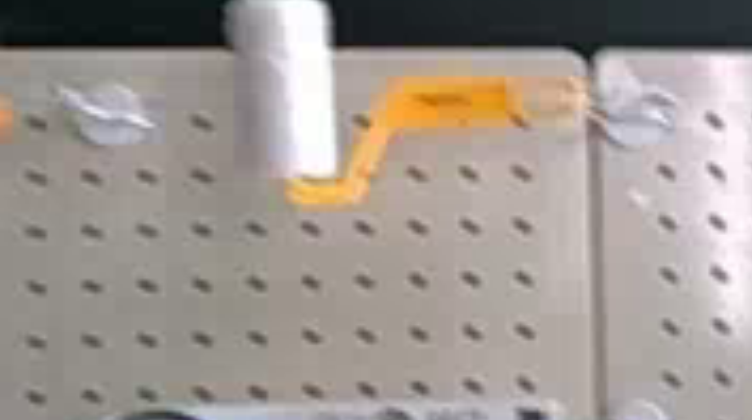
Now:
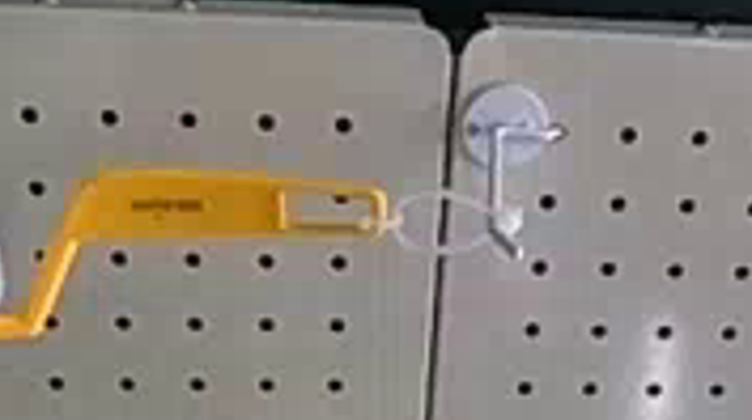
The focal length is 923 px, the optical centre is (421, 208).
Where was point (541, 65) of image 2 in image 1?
[647, 73]
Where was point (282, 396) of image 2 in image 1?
[484, 343]
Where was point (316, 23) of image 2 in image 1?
[498, 54]
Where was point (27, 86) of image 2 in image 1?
hidden
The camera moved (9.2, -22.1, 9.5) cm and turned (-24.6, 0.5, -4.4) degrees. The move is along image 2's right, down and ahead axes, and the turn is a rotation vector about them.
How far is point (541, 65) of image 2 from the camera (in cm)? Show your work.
In image 1: (647, 73)
Lens distortion: small
Without the rotation = (647, 73) rotated by (24.6, -0.5, 4.4) degrees = (705, -366)
Shift in y = -366 - 65 = -431 px
Pixels from centre = -366 - 208 = -574 px
Depth = (focal length * move down - pixels from centre * move ahead) / shift = (923 * (-22.1) - (-574) * 9.5) / (-431) = (-20398.3 - (-5453)) / (-431) = -14945.3 / (-431) = 34.7 cm
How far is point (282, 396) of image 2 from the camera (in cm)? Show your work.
In image 1: (484, 343)
Lens distortion: small
Without the rotation = (484, 343) rotated by (24.6, -0.5, 4.4) degrees = (482, -57)
Shift in y = -57 - 396 = -453 px
Pixels from centre = -57 - 208 = -265 px
Depth = (focal length * move down - pixels from centre * move ahead) / shift = (923 * (-22.1) - (-265) * 9.5) / (-453) = (-20398.3 - (-2517.5)) / (-453) = -17880.8 / (-453) = 39.5 cm
